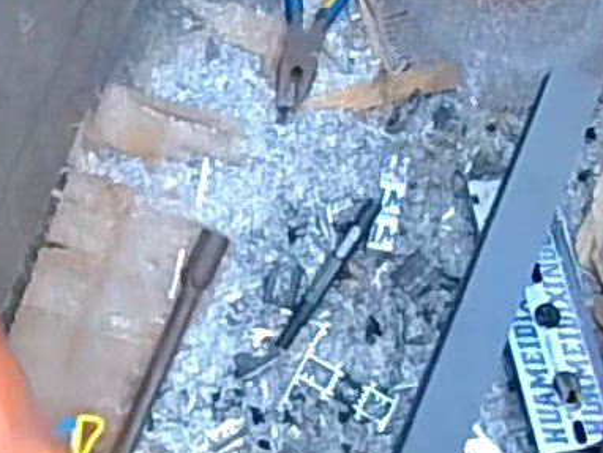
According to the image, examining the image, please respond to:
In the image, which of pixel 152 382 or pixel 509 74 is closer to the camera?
pixel 152 382

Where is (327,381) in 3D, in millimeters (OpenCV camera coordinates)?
(19, 114, 673)

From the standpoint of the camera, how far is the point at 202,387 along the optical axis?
67.2 cm

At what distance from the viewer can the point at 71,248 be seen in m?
0.679

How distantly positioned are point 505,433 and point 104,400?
29.7cm

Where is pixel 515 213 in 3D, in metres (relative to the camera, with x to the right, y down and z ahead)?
(0.147, -0.009, 0.618)

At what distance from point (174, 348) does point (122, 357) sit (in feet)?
0.129

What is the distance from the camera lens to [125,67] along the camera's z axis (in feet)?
2.308

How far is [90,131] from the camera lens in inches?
27.23

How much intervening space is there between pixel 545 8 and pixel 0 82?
97.5 centimetres

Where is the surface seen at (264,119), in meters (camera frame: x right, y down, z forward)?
(-0.030, -0.086, 0.714)

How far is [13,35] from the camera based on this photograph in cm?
142.9

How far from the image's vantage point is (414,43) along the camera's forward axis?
732mm

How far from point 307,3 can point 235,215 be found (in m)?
0.189

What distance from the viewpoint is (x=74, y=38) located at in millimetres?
1428

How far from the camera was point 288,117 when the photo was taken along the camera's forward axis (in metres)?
0.718

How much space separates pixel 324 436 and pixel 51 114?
938 millimetres

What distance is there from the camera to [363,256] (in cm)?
69.2

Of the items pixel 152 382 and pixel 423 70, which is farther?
pixel 423 70
